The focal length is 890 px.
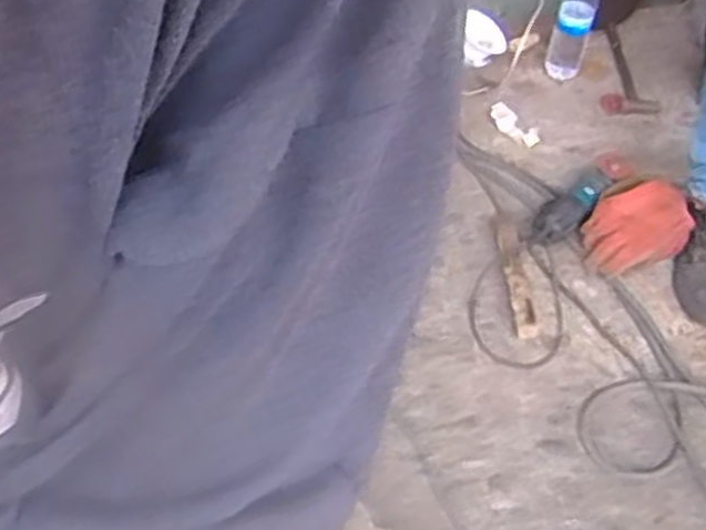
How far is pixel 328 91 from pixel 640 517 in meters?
1.33

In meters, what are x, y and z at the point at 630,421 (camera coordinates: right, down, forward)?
(0.434, 0.243, 1.463)

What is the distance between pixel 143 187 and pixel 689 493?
4.537 feet

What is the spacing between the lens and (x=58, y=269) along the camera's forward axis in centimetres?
19.2

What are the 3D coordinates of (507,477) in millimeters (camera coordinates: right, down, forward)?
(226, 314, 1382)

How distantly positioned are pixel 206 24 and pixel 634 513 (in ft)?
4.48

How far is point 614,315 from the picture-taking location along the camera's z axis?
62.24 inches

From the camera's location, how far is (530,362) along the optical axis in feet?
4.93

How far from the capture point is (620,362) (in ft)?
4.97

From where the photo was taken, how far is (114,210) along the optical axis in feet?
0.59

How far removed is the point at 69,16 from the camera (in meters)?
0.16

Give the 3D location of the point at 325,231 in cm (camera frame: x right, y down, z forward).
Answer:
(-0.7, -0.8, 20.2)

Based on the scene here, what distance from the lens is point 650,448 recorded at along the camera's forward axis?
4.714 feet

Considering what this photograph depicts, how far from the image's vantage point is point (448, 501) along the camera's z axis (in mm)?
1361

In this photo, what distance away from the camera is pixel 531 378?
150.1 centimetres
